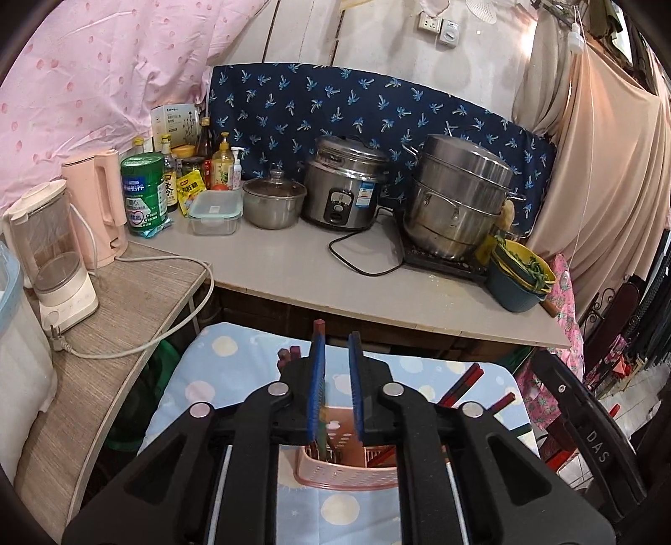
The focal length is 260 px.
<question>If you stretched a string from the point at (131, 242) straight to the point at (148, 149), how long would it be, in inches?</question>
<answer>I get 15.5 inches.</answer>
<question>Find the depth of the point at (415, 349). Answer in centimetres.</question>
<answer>Close to 71.5 centimetres.</answer>
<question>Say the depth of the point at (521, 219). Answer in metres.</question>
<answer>Its depth is about 0.834 metres.</answer>
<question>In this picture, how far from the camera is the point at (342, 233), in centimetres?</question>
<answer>About 78.4 centimetres from the camera.</answer>
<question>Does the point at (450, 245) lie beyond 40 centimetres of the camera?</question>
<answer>yes</answer>
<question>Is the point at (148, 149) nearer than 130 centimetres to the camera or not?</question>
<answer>yes</answer>
